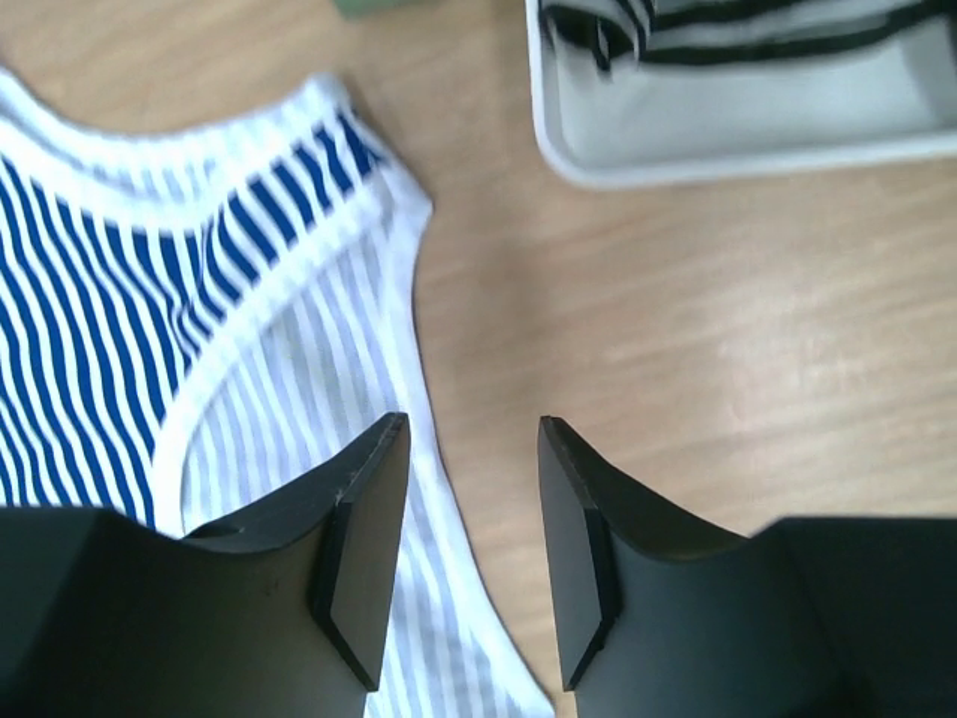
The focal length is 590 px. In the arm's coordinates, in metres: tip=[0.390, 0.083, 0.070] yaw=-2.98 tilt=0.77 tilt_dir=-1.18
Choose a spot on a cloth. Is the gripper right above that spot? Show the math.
Cloth: at (696, 30)
Going straight down, the gripper lands at: (507, 389)
Gap right in the picture ≈ 0.055 m
Gap up in the picture ≈ 0.105 m
Picture right, in the arm's axes = (cos(yaw), sin(yaw)) = (cos(-2.98), sin(-2.98)) = (-0.987, -0.161)
Picture up, in the arm's axes = (-sin(yaw), cos(yaw)) = (0.161, -0.987)
Move = gap right × picture right + gap up × picture up = 0.055 × (-0.987, -0.161) + 0.105 × (0.161, -0.987) = (-0.037, -0.112) m
Goal = tip + move = (0.390, 0.083) + (-0.037, -0.112) = (0.353, -0.029) m
Length of the move = √((-0.037)² + (-0.112)²) = 0.118 m
Lined up (within 0.02 m)? 0.118 ≥ 0.02, so no
